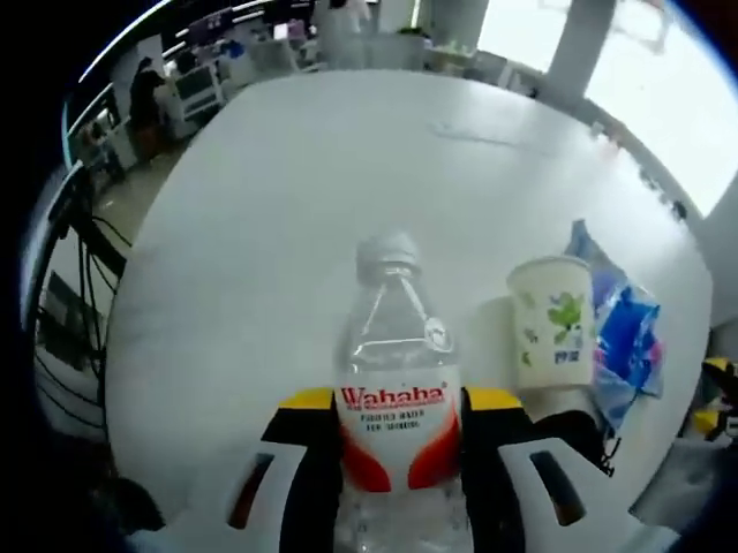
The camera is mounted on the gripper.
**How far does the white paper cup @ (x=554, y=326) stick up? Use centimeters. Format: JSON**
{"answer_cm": 6.6}

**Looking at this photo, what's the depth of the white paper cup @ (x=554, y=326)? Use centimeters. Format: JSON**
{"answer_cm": 12.2}

